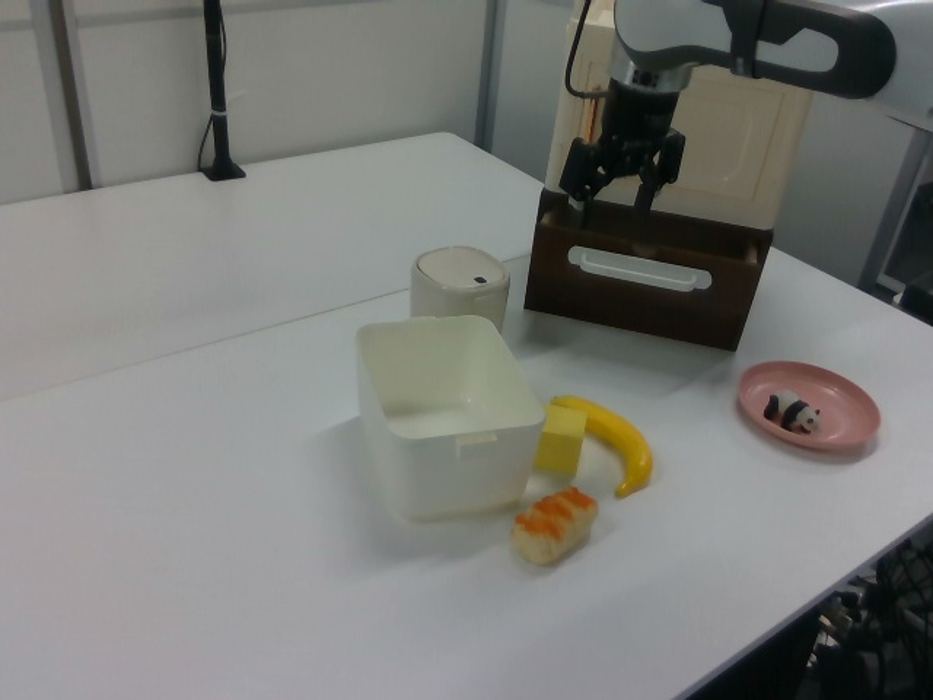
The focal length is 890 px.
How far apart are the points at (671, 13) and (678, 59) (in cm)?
3.8
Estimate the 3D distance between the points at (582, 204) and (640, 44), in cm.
24.8
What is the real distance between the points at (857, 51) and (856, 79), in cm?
2.0
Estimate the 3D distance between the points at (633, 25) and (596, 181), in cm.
23.2
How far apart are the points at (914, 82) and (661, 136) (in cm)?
33.0
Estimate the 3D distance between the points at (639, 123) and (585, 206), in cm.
11.0
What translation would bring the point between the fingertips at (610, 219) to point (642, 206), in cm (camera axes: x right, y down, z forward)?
4.0, -1.7, 1.1
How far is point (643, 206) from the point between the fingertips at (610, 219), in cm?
4.5
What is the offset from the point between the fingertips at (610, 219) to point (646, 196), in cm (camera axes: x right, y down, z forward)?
4.3, -2.7, 0.1
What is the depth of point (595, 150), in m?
0.95
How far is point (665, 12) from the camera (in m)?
0.73
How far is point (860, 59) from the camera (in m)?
0.64
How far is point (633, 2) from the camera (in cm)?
75.1
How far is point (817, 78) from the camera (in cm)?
66.6
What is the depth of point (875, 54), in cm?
63.2
